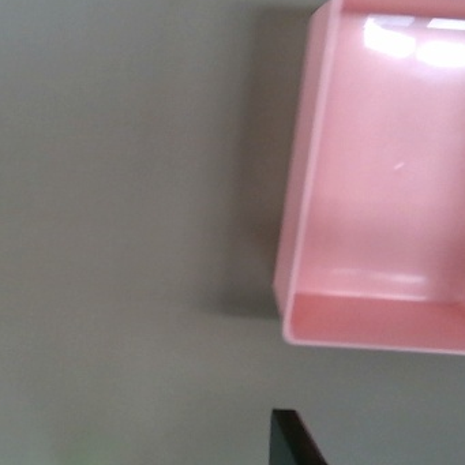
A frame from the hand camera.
Question: To line the hand up with the bin seen at (303, 210), how far left or right, and how far up or down?
A. right by 0.15 m / down by 0.04 m B. right by 0.15 m / up by 0.04 m C. left by 0.15 m / up by 0.04 m D. left by 0.15 m / down by 0.04 m
Answer: B. right by 0.15 m / up by 0.04 m

Question: What's the approach-axis offset to the bin seen at (303, 210) from the fingertips?
A. 0.15 m B. 0.32 m
Answer: B. 0.32 m

